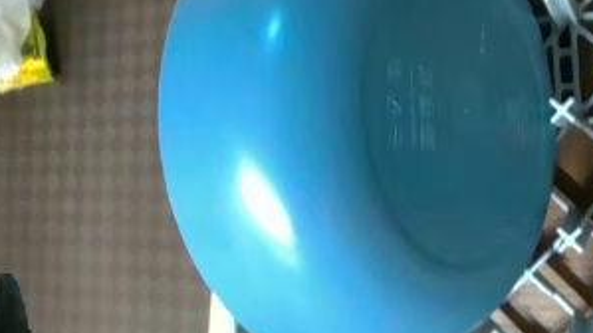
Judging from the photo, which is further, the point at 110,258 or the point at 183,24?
the point at 110,258

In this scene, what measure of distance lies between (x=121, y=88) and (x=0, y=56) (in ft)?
0.35

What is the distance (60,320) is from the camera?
507mm

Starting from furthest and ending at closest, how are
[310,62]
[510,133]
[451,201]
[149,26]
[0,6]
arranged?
1. [0,6]
2. [149,26]
3. [510,133]
4. [451,201]
5. [310,62]

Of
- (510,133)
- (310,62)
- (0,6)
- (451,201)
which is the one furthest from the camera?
(0,6)

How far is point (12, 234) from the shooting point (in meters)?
0.53

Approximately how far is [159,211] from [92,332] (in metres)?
0.10

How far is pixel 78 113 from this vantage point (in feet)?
1.63

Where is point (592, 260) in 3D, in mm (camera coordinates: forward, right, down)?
(335, 157, 50)

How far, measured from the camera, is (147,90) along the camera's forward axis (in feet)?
1.54

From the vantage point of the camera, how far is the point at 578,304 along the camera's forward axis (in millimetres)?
339

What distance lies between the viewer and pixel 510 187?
0.834 feet

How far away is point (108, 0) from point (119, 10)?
1.4 cm

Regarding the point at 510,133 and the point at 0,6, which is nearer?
the point at 510,133

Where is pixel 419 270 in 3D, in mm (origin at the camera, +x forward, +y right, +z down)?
(215, 41, 34)

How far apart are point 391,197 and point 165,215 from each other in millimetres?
282

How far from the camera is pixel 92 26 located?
19.37 inches

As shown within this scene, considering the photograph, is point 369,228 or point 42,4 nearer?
point 369,228

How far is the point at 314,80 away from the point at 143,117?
11.85 inches

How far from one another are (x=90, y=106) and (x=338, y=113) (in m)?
0.34

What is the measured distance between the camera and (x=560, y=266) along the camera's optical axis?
1.127ft

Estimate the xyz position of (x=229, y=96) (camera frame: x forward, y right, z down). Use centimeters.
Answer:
(19.4, -2.0, -2.1)

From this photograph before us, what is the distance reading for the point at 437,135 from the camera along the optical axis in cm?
22.3
